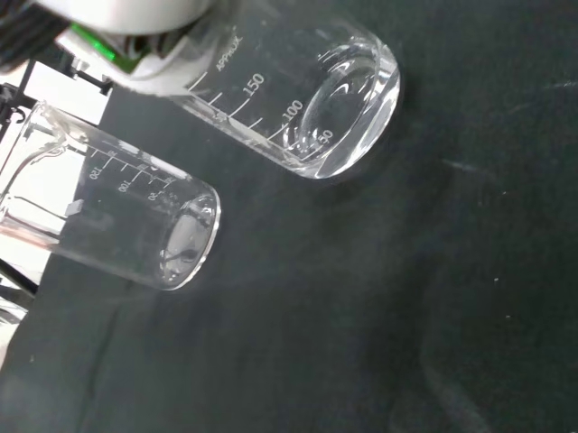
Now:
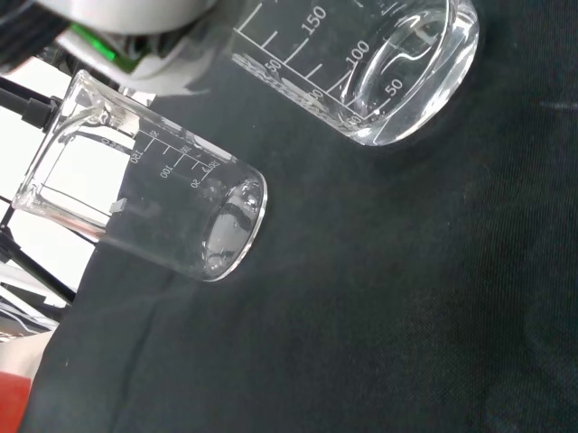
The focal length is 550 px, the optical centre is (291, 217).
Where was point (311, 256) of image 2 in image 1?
[258, 274]
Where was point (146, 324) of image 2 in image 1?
[109, 325]
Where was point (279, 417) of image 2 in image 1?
[229, 419]
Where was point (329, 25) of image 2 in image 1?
[266, 88]
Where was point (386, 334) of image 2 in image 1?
[317, 351]
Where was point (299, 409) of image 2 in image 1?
[246, 413]
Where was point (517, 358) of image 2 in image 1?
[413, 380]
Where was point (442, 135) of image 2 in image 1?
[368, 176]
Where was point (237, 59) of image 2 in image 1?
[189, 109]
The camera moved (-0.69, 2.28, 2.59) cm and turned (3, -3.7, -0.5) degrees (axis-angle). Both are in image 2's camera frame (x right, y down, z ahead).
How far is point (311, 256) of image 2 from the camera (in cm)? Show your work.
Match in image 1: (258, 274)
Lens distortion: small
Without the rotation = (258, 274) rotated by (-3, 3.7, 0.5) degrees = (293, 303)
Disparity in y = 303 - 256 = 47 px
Pixels from centre = 303 - 217 = 86 px
Depth = (focal length * move down - pixels from centre * move ahead) / disparity = (550 * 2.28 - 86 * 2.59) / 47 = (1254 - 222.74) / 47 = 1031.26 / 47 = 21.9 cm
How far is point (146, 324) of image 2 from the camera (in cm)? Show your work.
Match in image 1: (109, 325)
Lens distortion: small
Without the rotation = (109, 325) rotated by (-3, 3.7, 0.5) degrees = (145, 351)
Disparity in y = 351 - 324 = 27 px
Pixels from centre = 351 - 217 = 134 px
Depth = (focal length * move down - pixels from centre * move ahead) / disparity = (550 * 2.28 - 134 * 2.59) / 27 = (1254 - 347.06) / 27 = 906.94 / 27 = 33.6 cm
